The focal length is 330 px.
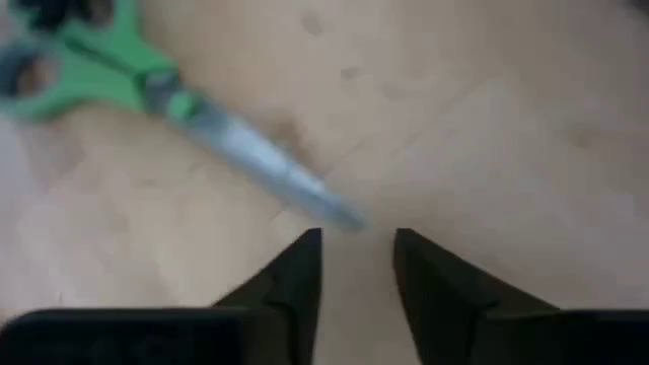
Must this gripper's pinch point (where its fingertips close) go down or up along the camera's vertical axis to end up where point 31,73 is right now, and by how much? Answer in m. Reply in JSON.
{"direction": "up", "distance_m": 0.072}

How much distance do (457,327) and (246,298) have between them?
0.04 metres

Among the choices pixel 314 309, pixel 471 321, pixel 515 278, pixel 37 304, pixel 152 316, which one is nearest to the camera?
pixel 152 316

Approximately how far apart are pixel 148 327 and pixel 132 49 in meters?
0.15

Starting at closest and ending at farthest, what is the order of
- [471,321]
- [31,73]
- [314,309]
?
1. [471,321]
2. [314,309]
3. [31,73]

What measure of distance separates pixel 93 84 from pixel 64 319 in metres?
0.15

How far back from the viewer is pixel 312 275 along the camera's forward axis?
0.262 ft

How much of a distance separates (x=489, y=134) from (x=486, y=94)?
15 millimetres

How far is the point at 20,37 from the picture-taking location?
0.16 meters

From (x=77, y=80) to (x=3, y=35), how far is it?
5.7cm

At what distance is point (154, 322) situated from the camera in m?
0.03

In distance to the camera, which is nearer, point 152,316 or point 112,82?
point 152,316

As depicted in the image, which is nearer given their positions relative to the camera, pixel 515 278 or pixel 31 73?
pixel 515 278

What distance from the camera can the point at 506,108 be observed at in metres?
0.12

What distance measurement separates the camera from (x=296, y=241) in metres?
0.09

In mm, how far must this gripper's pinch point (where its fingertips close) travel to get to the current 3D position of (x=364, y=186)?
23

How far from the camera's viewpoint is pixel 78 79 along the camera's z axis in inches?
5.76

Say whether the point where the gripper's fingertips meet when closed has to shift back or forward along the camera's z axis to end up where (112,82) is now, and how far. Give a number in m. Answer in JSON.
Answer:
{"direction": "forward", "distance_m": 0.033}

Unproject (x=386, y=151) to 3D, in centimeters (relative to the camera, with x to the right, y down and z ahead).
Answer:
(2.3, -1.2, 12.4)

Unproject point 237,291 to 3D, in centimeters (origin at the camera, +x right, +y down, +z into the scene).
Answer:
(-1.8, 2.1, 6.4)

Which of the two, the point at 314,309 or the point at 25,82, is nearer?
the point at 314,309

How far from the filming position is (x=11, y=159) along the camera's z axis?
153 mm

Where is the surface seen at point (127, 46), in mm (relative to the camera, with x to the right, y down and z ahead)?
(-89, -61, 144)

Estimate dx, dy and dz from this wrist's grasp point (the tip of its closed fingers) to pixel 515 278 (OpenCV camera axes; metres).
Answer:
(0.055, 0.014, 0.003)

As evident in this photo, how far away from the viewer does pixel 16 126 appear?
15.6 centimetres

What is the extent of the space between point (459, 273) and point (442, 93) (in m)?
0.08

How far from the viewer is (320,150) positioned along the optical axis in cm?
12.8
